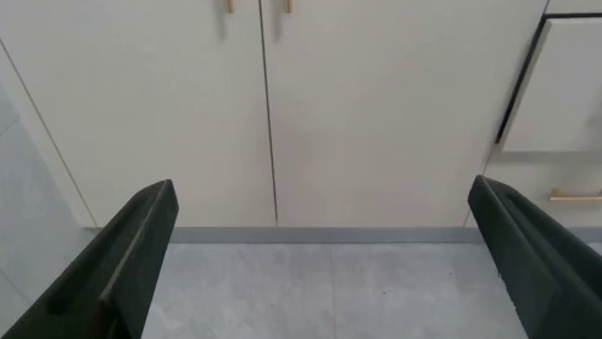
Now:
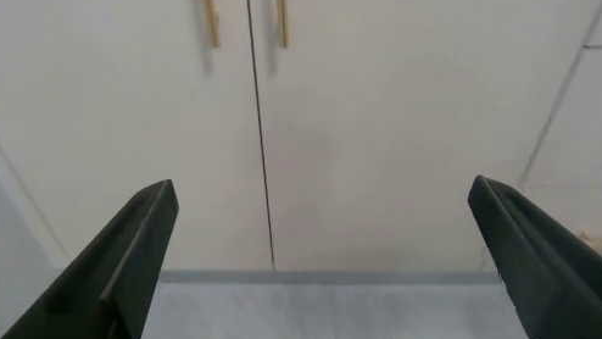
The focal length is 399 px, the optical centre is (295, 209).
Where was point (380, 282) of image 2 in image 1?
[374, 242]
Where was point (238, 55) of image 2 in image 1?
[248, 21]
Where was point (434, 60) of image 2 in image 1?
[416, 25]
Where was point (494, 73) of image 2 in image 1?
[468, 37]
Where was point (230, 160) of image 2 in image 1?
[240, 119]
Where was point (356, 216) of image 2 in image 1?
[351, 173]
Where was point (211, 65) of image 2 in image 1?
[225, 30]
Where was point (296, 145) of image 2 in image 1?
[298, 104]
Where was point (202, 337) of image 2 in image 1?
[212, 289]
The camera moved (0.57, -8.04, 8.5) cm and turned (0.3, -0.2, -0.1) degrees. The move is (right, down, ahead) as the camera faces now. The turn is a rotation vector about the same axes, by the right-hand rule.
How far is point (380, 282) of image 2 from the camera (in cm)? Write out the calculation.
Same point in image 1: (374, 242)
Lens distortion: small
With the camera's turn undone = (374, 242) rotated by (-0.3, 0.2, 0.1) degrees = (375, 244)
Disparity in y = 244 - 282 = -38 px
Pixels from centre = 244 - 209 = 35 px
Depth = (focal length * move down - pixels from centre * move ahead) / disparity = (399 * (-8.04) - 35 * 8.5) / (-38) = (-3207.96 - 297.5) / (-38) = -3505.46 / (-38) = 92.2 cm
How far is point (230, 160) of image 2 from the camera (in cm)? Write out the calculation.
Same point in image 1: (240, 119)
Lens distortion: small
With the camera's turn undone = (240, 119) rotated by (-0.3, 0.2, 0.1) degrees = (242, 121)
Disparity in y = 121 - 160 = -39 px
Pixels from centre = 121 - 209 = -88 px
Depth = (focal length * move down - pixels from centre * move ahead) / disparity = (399 * (-8.04) - (-88) * 8.5) / (-39) = (-3207.96 - (-748)) / (-39) = -2459.96 / (-39) = 63.1 cm
